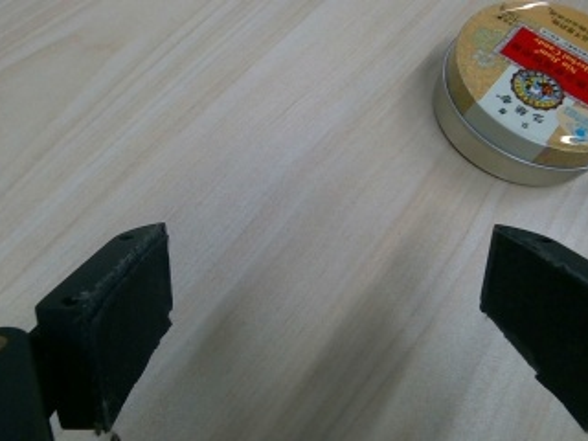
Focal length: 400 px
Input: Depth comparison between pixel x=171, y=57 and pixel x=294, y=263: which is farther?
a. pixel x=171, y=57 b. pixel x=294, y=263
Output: a.
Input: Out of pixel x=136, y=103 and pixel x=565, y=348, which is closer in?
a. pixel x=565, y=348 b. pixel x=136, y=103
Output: a.
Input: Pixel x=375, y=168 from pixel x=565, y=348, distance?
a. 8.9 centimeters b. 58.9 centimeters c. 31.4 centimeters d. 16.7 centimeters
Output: a.
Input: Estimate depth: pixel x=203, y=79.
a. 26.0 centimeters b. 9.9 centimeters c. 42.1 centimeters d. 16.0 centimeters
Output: d.
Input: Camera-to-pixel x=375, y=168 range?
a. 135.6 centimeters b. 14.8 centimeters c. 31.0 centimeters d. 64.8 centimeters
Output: b.
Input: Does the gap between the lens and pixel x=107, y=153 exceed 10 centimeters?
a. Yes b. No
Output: a.
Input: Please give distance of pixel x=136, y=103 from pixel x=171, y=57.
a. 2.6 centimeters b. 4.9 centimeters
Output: a.
